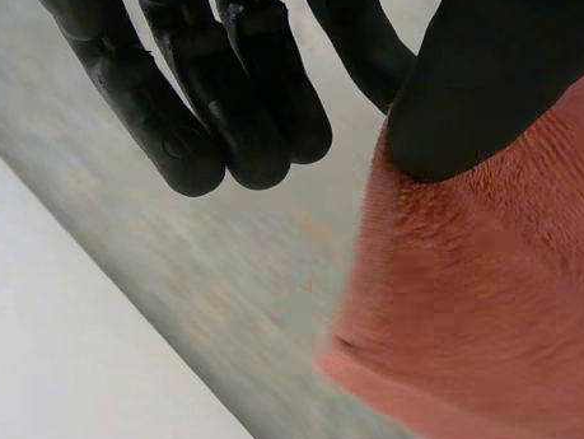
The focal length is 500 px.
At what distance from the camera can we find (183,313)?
0.62m

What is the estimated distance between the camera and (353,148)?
0.56m

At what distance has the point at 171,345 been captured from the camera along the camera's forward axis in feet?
2.05

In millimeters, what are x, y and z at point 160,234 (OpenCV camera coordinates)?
(-163, 19, 634)

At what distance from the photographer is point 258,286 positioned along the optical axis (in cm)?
58.5

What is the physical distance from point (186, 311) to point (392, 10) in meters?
0.43

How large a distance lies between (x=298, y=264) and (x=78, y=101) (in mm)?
395

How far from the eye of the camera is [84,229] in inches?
26.65

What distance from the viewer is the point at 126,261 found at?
0.65 meters

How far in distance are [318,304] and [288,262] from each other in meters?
0.06

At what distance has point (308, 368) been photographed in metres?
0.56

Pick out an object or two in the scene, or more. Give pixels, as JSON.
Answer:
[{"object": "orange cloth", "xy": [541, 307]}]

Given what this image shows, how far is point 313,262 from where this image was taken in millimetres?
567

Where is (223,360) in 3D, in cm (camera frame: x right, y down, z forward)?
(-7.9, 16.4, 59.2)

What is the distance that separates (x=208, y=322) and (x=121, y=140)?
0.27 meters
